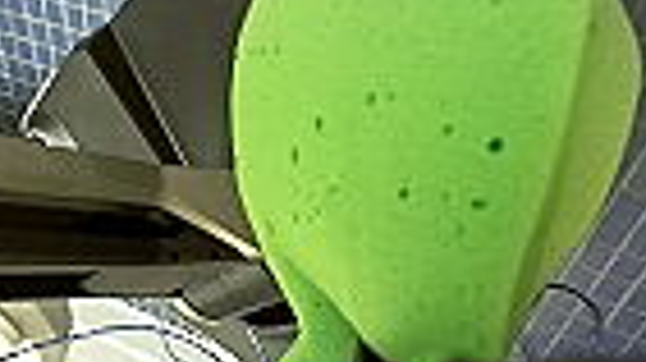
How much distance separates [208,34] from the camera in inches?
17.01

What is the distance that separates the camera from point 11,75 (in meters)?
0.944

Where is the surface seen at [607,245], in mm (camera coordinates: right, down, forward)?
(470, 106, 648)

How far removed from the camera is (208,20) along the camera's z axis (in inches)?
16.80

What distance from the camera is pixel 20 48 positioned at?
0.892 meters

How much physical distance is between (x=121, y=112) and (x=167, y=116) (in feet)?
0.170

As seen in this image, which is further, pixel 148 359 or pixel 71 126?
pixel 148 359

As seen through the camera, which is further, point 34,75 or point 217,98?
point 34,75

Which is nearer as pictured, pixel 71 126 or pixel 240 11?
pixel 240 11

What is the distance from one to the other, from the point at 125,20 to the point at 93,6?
382mm

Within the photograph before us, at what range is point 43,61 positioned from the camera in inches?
35.02

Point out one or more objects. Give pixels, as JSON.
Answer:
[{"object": "sponge", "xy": [419, 148]}]

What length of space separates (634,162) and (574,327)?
1.152 feet

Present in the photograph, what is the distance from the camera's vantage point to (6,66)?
0.935 metres

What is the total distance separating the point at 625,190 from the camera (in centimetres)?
59.6

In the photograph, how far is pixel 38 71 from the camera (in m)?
0.909

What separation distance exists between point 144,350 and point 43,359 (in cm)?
60.9

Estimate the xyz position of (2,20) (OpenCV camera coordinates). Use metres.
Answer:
(-0.693, -0.347, 0.869)
